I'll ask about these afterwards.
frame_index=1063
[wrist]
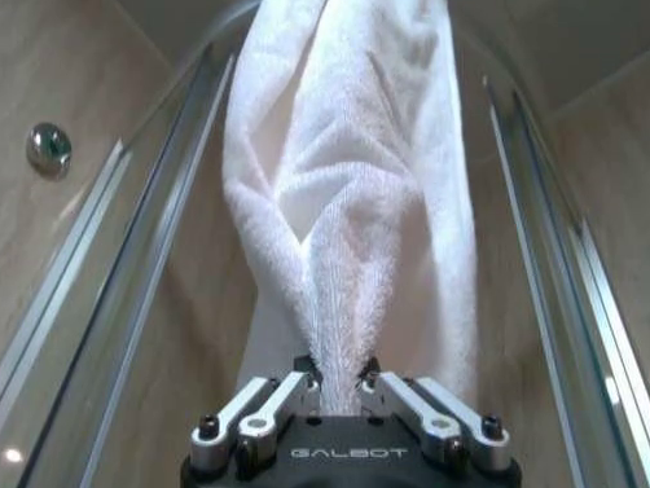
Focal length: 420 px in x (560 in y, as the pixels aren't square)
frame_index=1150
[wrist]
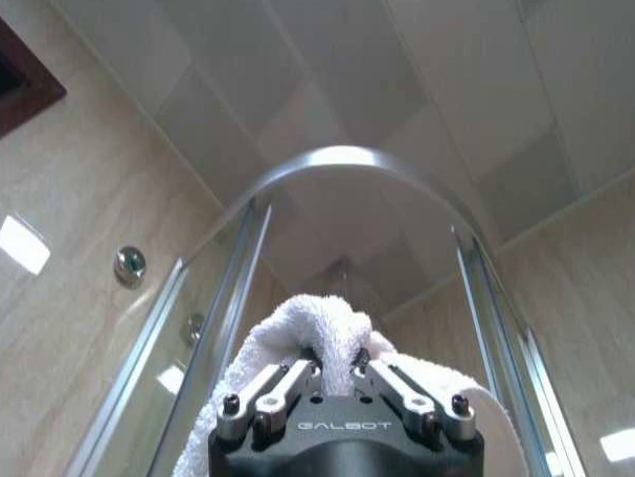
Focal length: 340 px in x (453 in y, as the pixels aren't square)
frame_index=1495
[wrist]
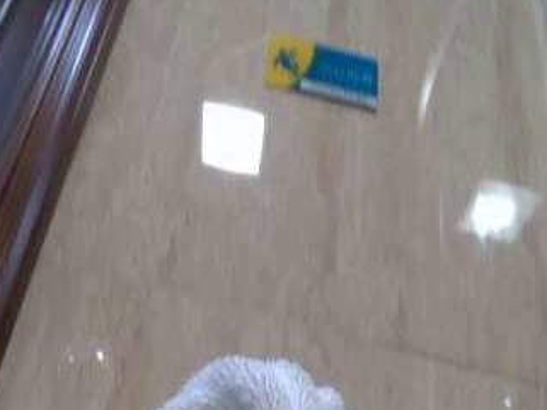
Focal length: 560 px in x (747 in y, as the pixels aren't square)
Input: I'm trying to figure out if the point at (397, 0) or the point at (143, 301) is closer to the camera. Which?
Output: the point at (143, 301)
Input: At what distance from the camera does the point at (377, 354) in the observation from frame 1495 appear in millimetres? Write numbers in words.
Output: four hundred eight millimetres
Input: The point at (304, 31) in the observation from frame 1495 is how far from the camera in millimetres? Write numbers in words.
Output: six hundred millimetres
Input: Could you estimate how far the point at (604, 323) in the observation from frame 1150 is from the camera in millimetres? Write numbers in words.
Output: one thousand six millimetres
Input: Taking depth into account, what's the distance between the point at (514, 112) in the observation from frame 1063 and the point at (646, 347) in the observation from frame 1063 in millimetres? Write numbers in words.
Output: four hundred fifty-two millimetres
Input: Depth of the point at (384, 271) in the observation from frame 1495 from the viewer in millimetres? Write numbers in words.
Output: four hundred fifty millimetres
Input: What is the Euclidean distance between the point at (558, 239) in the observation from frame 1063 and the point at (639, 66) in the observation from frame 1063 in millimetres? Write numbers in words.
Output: seven hundred ninety-three millimetres
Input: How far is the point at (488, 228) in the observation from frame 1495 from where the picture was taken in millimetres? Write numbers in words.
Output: four hundred ninety millimetres
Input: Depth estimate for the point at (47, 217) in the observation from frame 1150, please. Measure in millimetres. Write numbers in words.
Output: nine hundred thirteen millimetres
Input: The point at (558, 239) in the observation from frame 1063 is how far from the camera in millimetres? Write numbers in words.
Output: six hundred sixty-nine millimetres
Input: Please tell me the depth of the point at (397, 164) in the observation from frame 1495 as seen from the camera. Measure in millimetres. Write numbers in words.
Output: five hundred fifteen millimetres
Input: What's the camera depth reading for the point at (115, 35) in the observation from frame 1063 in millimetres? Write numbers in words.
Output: one thousand one hundred ninety-seven millimetres
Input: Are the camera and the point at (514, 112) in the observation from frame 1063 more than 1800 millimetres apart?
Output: no
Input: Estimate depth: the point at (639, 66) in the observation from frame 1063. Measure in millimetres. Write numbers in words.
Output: one thousand one hundred sixty-eight millimetres
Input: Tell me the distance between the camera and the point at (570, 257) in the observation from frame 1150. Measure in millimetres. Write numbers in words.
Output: one thousand one hundred eighty millimetres
